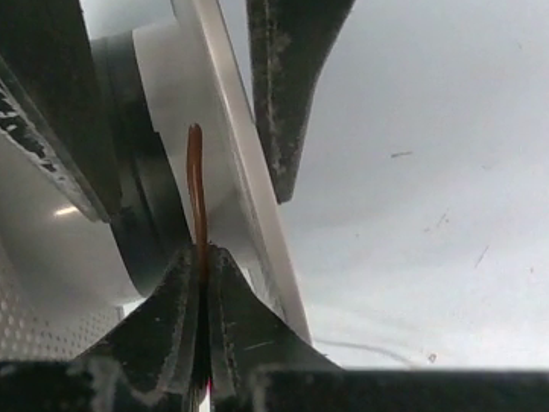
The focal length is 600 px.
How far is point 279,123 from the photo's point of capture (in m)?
0.092

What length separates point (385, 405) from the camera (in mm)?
34

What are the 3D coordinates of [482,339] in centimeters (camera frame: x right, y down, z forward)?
(10.5, 6.8, 31.7)

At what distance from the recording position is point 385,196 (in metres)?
0.303

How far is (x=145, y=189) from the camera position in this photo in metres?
0.156

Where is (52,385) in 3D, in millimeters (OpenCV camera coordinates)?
(-13, 10, 33)

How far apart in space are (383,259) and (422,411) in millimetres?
275

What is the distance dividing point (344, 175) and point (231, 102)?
208 millimetres

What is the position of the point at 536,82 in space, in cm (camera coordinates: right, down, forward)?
(13.0, -6.2, 31.0)

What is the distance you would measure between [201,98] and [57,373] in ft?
0.437

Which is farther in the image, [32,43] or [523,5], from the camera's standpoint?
[523,5]

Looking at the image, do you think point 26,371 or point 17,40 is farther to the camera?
point 17,40

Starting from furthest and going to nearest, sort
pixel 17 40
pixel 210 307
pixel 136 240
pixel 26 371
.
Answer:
pixel 136 240 → pixel 210 307 → pixel 17 40 → pixel 26 371

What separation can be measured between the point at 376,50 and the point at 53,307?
8.06 inches

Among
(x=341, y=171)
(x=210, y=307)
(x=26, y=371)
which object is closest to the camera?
(x=26, y=371)

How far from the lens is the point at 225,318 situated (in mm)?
96

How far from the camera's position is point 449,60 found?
30.2 centimetres

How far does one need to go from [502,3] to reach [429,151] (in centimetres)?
8.1

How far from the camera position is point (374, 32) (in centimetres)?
29.5

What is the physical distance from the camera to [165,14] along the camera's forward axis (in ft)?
0.912

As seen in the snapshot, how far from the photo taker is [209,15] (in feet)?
0.304

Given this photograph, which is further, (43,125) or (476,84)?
(476,84)

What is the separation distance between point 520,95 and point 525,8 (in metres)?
0.043
